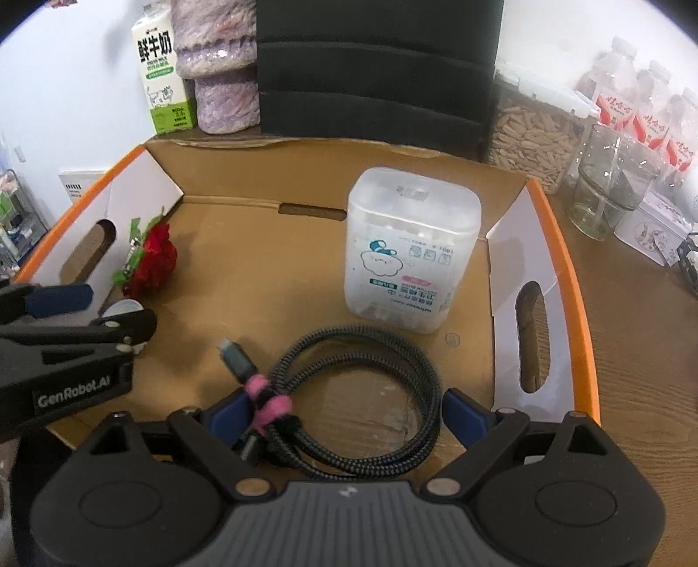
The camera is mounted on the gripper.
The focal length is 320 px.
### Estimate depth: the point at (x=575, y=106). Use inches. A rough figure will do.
It's roughly 8 inches from the lens.

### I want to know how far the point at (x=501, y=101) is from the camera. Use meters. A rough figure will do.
That's 0.25 meters.

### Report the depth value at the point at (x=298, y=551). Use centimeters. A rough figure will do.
Roughly 4 centimeters from the viewpoint.

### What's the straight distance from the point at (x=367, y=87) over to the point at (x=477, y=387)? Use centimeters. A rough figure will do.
The distance is about 31 centimeters.

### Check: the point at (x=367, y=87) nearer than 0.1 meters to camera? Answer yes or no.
no

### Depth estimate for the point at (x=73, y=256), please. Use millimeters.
175 millimeters from the camera.

